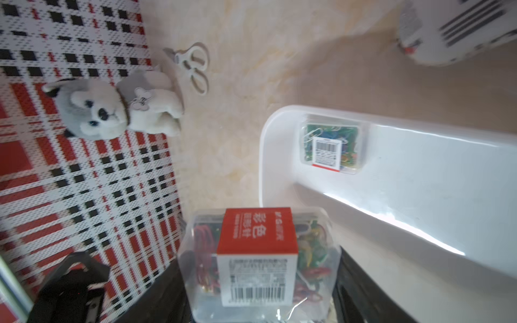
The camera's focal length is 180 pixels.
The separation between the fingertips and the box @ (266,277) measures 27 mm.
